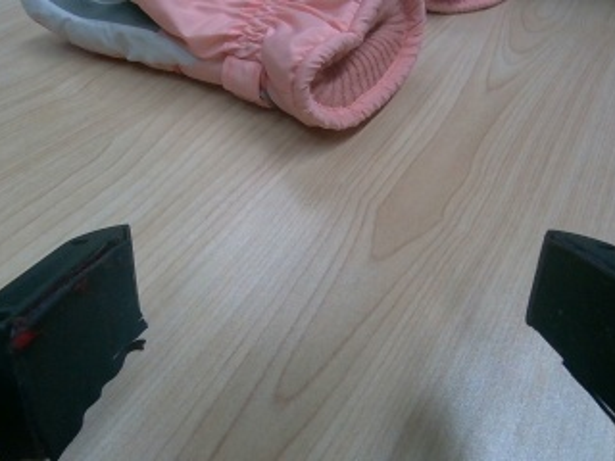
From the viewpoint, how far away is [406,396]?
119 millimetres

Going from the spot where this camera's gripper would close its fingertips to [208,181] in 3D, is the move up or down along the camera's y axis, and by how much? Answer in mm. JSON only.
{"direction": "up", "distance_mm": 28}

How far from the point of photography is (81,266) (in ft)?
0.235

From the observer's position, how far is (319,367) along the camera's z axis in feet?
0.405

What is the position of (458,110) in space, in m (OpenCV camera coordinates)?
(0.073, -0.059, 0.206)

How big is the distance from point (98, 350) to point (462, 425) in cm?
9.4

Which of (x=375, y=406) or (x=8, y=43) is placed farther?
(x=8, y=43)

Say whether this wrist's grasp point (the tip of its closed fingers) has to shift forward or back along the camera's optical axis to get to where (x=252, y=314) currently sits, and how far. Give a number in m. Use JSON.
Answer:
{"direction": "forward", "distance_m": 0.020}

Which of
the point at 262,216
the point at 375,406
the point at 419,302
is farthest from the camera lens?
the point at 262,216

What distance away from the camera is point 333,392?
119 mm

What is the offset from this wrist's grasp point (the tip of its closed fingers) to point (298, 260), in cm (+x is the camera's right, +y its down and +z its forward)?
(-0.9, 0.3, 3.4)

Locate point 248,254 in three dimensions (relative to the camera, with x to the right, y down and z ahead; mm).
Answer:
(-21, 9, 149)

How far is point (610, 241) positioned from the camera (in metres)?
0.156

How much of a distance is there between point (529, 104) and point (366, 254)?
0.129 meters

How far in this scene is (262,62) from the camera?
0.175m

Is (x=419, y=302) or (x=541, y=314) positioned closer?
(x=541, y=314)

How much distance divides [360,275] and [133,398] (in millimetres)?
80

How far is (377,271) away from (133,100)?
0.152 meters

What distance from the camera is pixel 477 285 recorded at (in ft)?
0.467

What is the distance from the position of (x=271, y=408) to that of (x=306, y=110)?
11.1cm

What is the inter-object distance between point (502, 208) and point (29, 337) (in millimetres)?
159

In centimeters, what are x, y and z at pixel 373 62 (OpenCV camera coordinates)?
(3.1, -7.8, 19.5)

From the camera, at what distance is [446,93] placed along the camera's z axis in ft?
0.706

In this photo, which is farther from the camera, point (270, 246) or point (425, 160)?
point (425, 160)

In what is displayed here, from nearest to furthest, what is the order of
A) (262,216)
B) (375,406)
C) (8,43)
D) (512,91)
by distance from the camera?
(375,406) → (262,216) → (512,91) → (8,43)

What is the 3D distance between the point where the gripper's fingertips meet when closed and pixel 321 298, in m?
0.029

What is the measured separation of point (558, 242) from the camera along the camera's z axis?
8.2 cm
